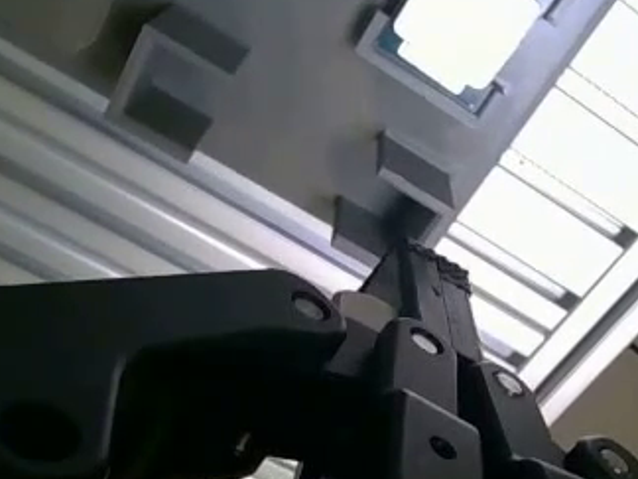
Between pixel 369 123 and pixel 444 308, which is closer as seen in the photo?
pixel 444 308

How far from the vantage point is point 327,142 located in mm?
324

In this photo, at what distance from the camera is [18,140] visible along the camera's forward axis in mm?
341

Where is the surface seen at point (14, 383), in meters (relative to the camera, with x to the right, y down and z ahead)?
(-0.029, 0.014, 0.075)

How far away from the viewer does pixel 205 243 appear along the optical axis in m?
0.356

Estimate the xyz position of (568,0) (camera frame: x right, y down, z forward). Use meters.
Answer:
(0.091, -0.086, 0.284)

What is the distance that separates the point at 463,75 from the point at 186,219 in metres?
0.137

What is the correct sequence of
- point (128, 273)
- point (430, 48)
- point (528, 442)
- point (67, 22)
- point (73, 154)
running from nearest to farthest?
point (528, 442) → point (67, 22) → point (430, 48) → point (73, 154) → point (128, 273)

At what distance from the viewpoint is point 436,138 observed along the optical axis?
1.046ft

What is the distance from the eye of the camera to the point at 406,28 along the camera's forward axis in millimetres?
287

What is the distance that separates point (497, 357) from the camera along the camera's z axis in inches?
14.69

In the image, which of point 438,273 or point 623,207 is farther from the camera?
point 623,207

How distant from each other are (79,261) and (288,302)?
0.902 ft

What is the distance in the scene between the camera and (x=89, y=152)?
1.120 feet

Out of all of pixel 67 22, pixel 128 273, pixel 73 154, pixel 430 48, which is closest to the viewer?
pixel 67 22

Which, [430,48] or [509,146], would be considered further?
[509,146]

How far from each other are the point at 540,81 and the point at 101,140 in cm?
18.1

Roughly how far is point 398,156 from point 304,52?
0.054 metres

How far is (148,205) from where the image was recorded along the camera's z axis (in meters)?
0.350

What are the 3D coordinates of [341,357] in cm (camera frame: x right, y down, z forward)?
(0.4, 1.8, 11.7)

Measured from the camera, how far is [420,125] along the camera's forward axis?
31.7 cm

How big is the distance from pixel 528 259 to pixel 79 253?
0.666 feet

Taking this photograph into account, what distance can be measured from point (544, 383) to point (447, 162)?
0.437 feet
